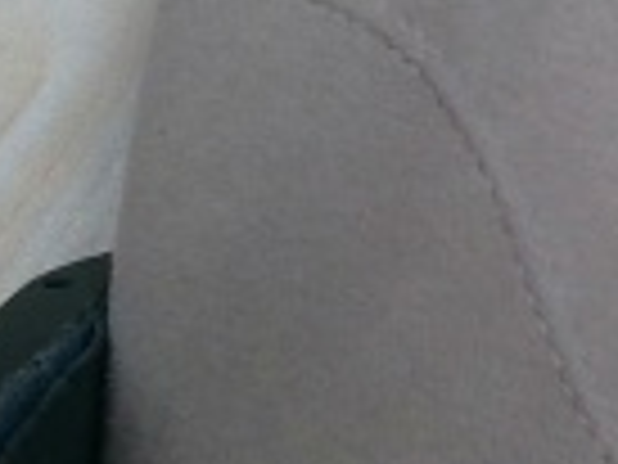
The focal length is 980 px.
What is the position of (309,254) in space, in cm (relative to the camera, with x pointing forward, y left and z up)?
(9.0, 0.0, -0.2)

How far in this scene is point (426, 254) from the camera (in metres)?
0.089

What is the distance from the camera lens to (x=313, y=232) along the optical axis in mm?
91

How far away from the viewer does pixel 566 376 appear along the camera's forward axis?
83mm

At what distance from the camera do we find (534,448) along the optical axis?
0.081 m

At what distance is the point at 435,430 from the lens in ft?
0.270

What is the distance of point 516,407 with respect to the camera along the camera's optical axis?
0.270 feet

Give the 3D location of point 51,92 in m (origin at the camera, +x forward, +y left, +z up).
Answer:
(0.124, 0.030, 0.017)

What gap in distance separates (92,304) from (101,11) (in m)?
0.053

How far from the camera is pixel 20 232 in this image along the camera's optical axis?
0.117 metres

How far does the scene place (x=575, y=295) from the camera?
8.5 cm

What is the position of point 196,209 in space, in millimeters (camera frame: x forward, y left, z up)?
(93, 10, 2)

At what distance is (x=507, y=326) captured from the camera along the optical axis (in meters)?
0.085

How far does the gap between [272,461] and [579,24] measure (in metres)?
0.052

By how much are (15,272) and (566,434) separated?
0.214 ft
